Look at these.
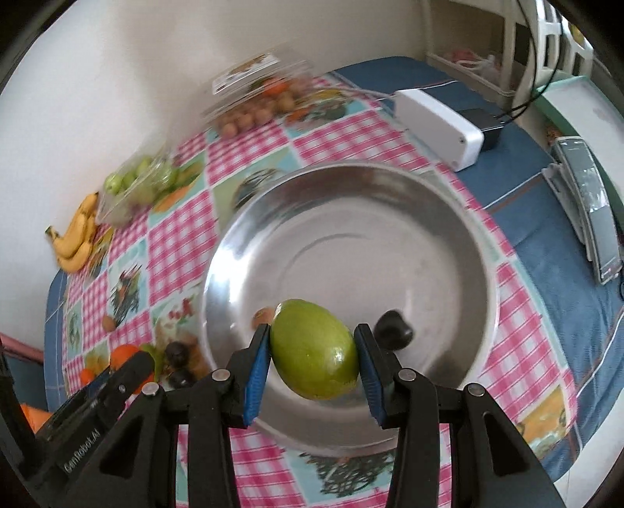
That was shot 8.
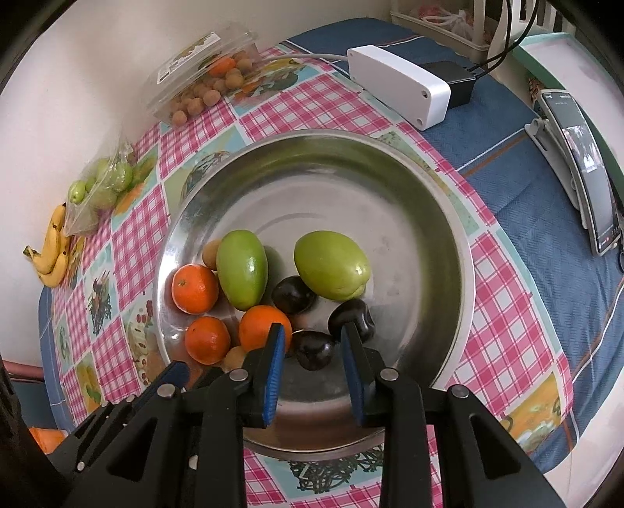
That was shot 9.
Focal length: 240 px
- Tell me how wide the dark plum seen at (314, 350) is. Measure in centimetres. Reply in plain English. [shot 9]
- Edge to edge, the dark plum seen at (314, 350) spans 2.6 cm.
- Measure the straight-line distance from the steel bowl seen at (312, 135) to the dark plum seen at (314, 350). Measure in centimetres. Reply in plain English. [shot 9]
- Taking depth into account, the steel bowl seen at (312, 135) and the dark plum seen at (314, 350) are 15.1 cm apart.
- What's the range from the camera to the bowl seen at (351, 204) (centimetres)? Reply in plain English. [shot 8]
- In camera coordinates, the bowl seen at (351, 204) has a depth of 21.3 cm.
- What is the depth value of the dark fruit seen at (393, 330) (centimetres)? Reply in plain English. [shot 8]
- Relative to the camera, the dark fruit seen at (393, 330) sits at a depth of 14.9 cm.
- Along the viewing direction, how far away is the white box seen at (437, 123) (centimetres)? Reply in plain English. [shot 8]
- The white box seen at (437, 123) appears at a camera distance of 18.6 cm.
